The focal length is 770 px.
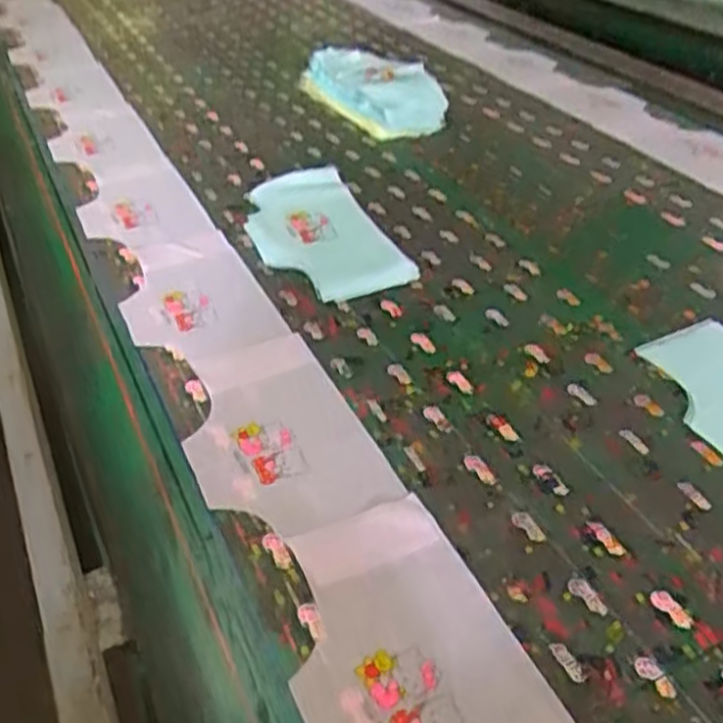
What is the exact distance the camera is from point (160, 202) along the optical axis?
116.0 centimetres

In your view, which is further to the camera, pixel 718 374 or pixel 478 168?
pixel 478 168

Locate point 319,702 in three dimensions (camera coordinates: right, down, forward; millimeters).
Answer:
(-30, 242, 542)

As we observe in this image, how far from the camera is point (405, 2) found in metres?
2.42

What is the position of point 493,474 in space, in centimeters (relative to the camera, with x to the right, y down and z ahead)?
(12.3, 10.6, 71.6)

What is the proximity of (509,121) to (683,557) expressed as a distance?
101.8 cm

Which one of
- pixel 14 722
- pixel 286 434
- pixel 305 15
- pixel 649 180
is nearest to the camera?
pixel 286 434

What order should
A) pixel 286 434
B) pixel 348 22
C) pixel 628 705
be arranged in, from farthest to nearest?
1. pixel 348 22
2. pixel 286 434
3. pixel 628 705

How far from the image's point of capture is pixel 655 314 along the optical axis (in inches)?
36.27

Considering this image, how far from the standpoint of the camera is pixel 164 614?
608 mm

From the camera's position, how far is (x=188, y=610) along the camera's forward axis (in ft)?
1.99

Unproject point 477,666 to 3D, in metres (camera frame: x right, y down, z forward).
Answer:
(0.085, 0.223, 0.559)

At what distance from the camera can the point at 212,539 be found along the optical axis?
0.66m

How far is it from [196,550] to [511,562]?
266 millimetres

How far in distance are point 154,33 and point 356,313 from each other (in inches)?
69.76

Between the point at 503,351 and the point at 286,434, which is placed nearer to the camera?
the point at 286,434

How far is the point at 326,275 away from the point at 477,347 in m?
0.23

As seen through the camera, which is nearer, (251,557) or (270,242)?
(251,557)

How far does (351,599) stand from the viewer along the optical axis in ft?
1.98

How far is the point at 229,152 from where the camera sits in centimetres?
134.7

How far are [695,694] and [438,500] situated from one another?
0.811 ft

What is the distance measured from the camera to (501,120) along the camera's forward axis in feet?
4.76

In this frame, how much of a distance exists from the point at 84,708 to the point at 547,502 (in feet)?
1.34
